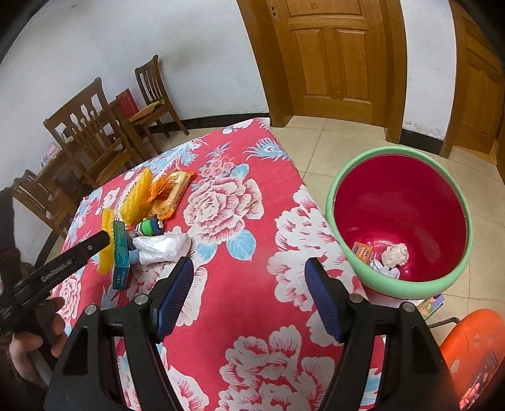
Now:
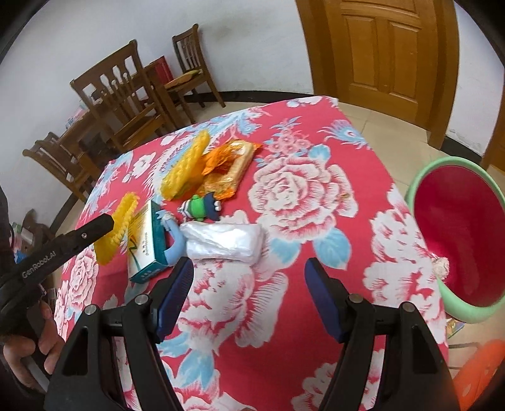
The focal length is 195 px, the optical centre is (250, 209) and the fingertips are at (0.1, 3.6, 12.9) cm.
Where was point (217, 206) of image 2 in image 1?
[160, 224]
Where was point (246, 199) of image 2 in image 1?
[182, 216]
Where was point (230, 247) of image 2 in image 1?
[163, 250]
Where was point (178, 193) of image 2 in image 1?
[133, 218]
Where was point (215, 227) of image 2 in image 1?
[155, 238]
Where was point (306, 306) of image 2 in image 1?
[221, 290]
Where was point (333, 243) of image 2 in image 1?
[241, 241]
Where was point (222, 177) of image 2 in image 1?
[163, 202]
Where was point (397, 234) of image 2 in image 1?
[300, 226]
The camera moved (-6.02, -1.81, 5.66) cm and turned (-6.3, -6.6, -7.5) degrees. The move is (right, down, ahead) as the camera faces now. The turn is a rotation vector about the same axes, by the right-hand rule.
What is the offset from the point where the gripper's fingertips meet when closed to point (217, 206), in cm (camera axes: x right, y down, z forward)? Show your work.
In image 1: (160, 224)
Lens distortion: too large to triangulate
Depth by eye ≈ 19.9 cm
Right of the camera = (x - centre x) × depth / focal length = (217 - 250) × 19.9 / 195 = -3.4 cm
Down from the camera = (y - centre y) × depth / focal length = (206 - 209) × 19.9 / 195 = -0.3 cm
Offset = (right, down, depth) - fingertips = (-3.4, -0.3, 19.9) - (0.1, 3.6, 12.9) = (-3.5, -3.9, 7.0) cm
Would closing now pinch that exact spot? no
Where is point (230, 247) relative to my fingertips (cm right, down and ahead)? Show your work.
In image 1: (163, 250)
Lens distortion: too large to triangulate
Depth by eye ≈ 15.4 cm
Right of the camera = (x - centre x) × depth / focal length = (230 - 250) × 15.4 / 195 = -1.6 cm
Down from the camera = (y - centre y) × depth / focal length = (247 - 209) × 15.4 / 195 = 3.0 cm
Offset = (right, down, depth) - fingertips = (-1.6, 3.0, 15.4) - (0.1, 3.6, 12.9) = (-1.7, -0.6, 2.5) cm
Would closing now pinch that exact spot? no
